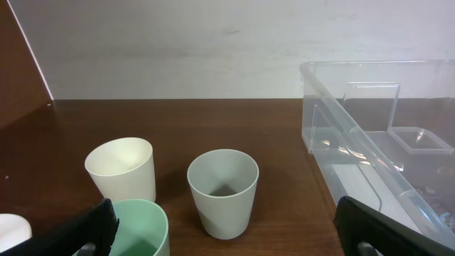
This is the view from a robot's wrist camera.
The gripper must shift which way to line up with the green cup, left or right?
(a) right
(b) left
b
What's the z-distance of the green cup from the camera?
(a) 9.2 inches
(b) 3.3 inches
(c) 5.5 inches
a
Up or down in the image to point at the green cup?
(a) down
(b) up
a
